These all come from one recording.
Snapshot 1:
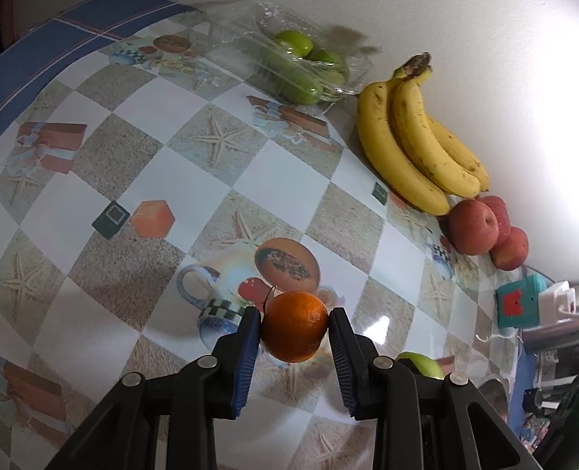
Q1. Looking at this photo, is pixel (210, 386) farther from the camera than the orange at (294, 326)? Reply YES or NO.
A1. NO

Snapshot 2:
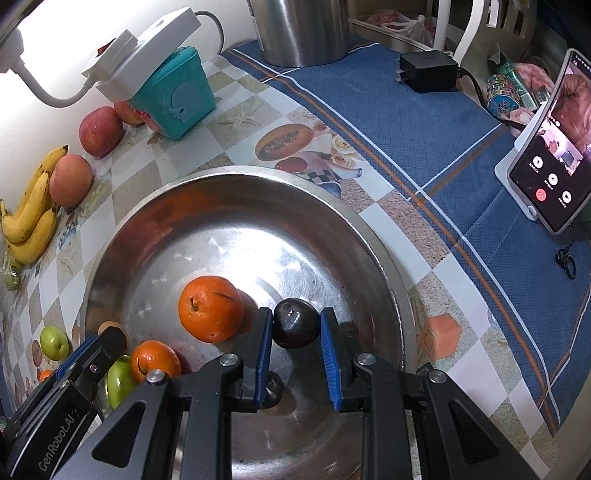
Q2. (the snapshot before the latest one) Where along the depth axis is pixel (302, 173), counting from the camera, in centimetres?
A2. 22.0

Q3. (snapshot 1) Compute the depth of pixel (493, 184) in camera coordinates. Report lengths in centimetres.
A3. 33.2

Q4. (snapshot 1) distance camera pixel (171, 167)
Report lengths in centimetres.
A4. 17.6

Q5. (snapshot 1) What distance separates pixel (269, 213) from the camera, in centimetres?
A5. 19.7

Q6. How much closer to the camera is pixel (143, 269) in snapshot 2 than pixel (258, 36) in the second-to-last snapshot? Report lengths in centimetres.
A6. 3.7

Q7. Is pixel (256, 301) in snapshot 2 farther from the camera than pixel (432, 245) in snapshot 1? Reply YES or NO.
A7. NO

